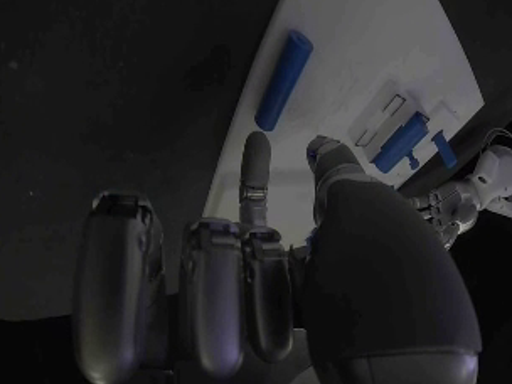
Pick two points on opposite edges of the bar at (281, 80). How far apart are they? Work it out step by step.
True size ≈ 5.2 cm
Edges: (259, 127), (303, 36)
Size in the image = √((303 - 259)² + (127 - 36)²) = 101 px
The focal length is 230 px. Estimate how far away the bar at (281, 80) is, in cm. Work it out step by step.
Distance from the camera = focal length · true size / size in the image = 230 · 5.2 / 101 = 11.8 cm
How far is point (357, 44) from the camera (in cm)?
13.5
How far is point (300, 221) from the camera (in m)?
0.305
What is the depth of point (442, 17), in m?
0.135
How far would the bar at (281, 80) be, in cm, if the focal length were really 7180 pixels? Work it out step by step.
Distance from the camera = focal length · true size / size in the image = 7180 · 5.2 / 101 = 369.7 cm
